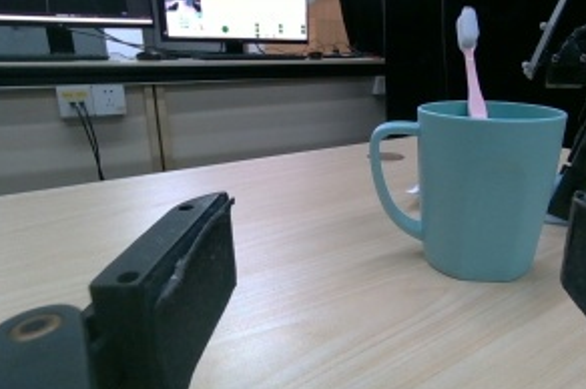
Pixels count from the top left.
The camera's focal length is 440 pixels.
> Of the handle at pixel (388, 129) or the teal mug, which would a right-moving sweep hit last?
the teal mug
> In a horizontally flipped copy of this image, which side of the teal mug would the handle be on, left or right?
right
